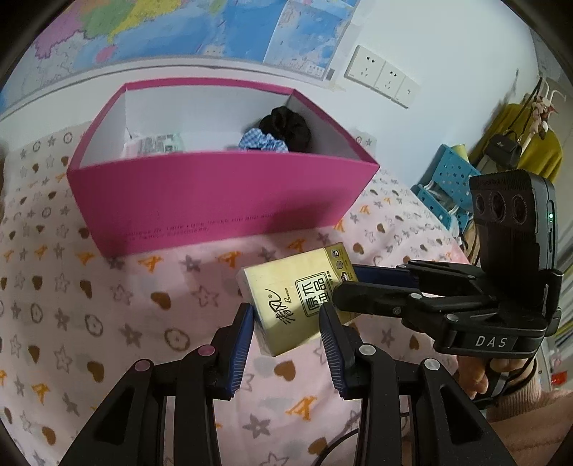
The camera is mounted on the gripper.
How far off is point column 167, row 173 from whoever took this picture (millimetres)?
It's about 128 millimetres away.
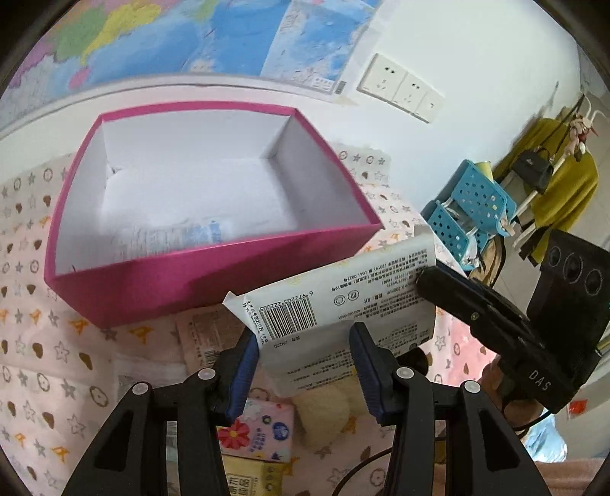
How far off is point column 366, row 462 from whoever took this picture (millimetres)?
It's about 172 millimetres away.
